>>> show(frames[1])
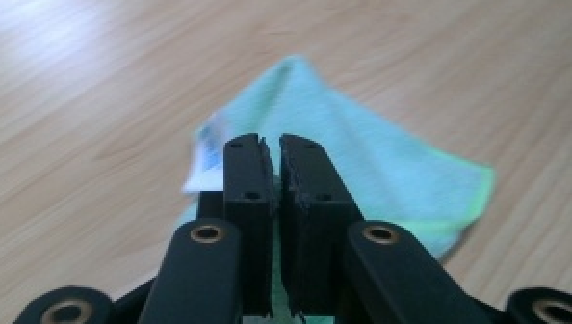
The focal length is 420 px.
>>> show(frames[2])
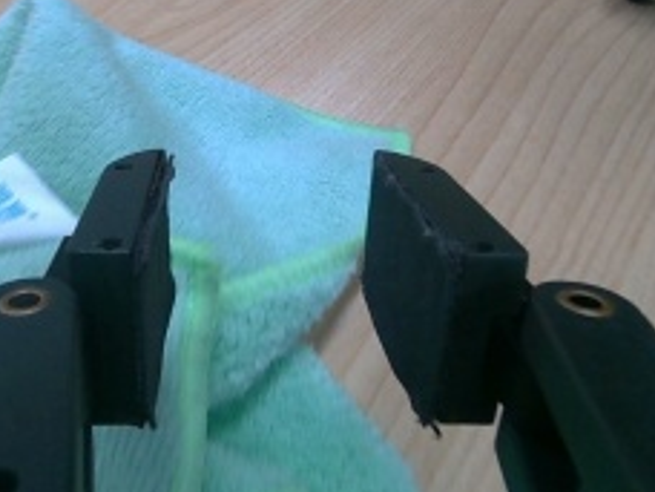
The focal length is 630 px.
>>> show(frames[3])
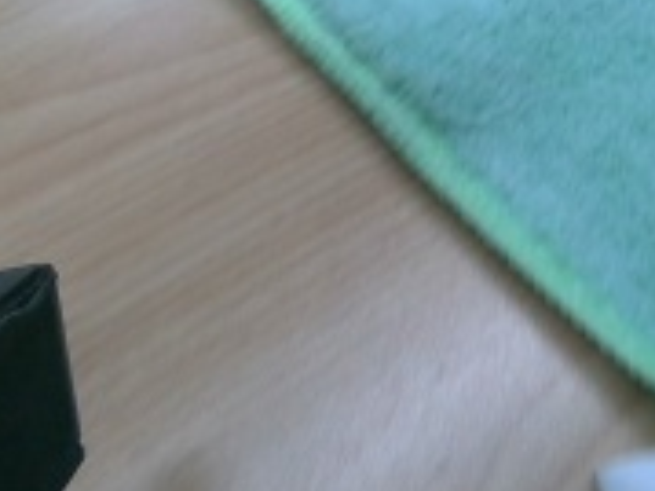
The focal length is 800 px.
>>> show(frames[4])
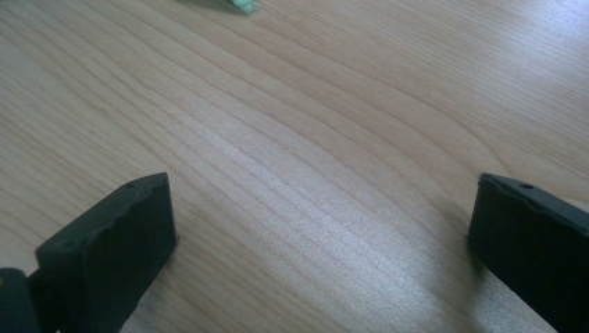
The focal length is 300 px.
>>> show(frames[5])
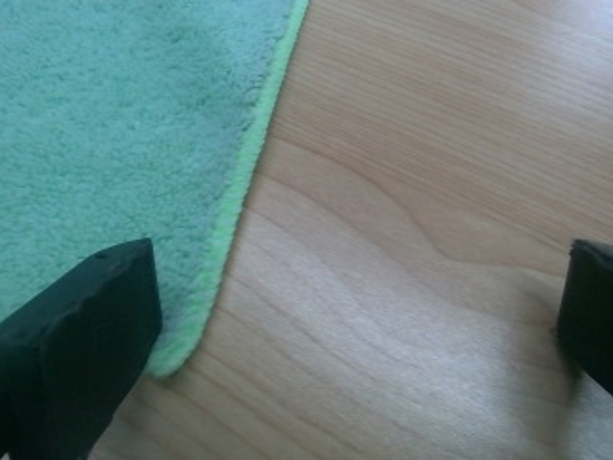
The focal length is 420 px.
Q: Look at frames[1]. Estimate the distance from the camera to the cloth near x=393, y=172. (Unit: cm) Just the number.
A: 23.3
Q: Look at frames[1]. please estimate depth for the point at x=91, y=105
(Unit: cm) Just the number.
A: 24.3
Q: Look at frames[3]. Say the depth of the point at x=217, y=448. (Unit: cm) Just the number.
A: 12.2
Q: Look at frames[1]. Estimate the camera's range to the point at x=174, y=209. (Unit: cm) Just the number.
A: 21.1
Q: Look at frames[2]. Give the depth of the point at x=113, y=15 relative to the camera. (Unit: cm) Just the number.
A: 21.7
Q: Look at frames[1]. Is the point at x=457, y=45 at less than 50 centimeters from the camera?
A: Yes
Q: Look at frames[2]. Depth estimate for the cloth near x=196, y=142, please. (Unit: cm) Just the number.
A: 19.5
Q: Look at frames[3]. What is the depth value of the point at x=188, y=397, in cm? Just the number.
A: 12.7
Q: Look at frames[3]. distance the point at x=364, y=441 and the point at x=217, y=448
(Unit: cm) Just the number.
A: 2.2
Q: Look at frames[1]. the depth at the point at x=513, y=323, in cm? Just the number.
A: 6.4
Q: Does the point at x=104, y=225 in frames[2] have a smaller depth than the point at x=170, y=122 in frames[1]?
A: Yes
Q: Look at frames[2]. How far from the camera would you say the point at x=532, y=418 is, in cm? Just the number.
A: 7.9
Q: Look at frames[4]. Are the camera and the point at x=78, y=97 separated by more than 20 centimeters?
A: No
